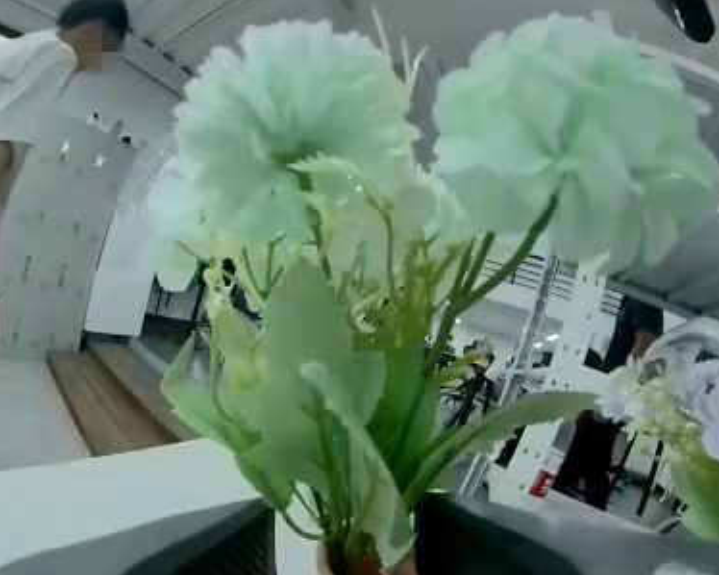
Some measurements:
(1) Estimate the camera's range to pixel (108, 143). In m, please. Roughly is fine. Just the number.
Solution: 1.83
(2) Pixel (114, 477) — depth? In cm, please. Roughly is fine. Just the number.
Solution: 18
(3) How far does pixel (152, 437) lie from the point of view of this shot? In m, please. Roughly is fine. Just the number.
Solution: 1.15
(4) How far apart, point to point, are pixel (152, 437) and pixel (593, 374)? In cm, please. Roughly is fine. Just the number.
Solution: 177
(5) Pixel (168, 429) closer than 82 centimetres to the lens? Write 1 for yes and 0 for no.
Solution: 0
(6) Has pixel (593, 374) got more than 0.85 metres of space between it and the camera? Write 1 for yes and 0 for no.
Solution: 0
